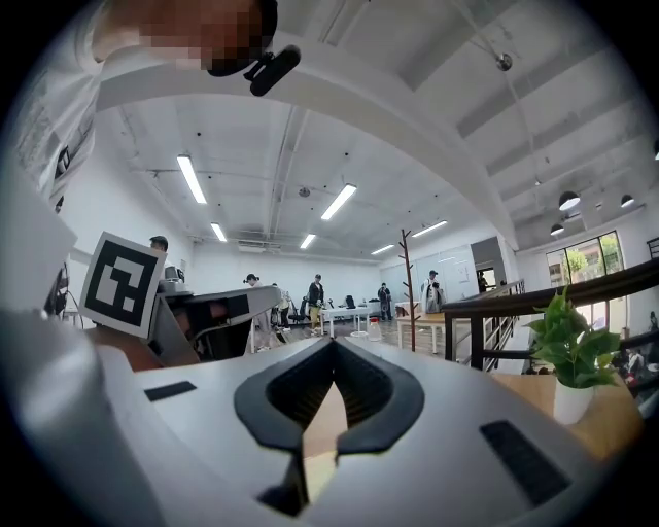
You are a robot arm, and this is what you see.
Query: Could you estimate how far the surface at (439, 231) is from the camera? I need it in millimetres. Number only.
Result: 4873
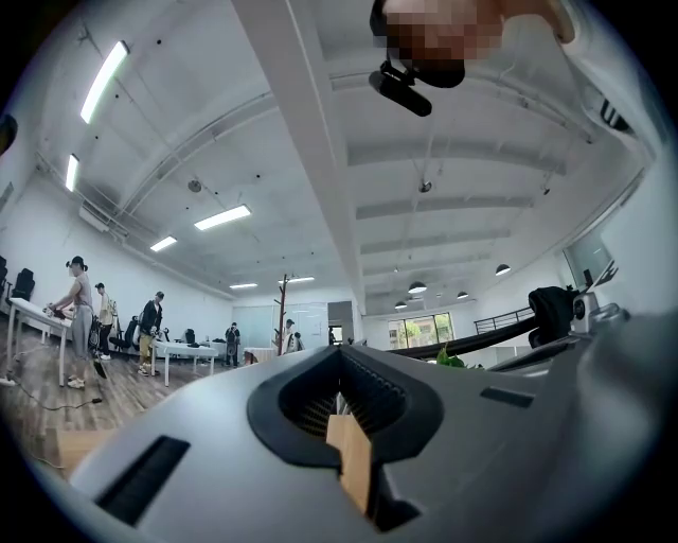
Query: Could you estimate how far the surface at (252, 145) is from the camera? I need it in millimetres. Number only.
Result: 1904
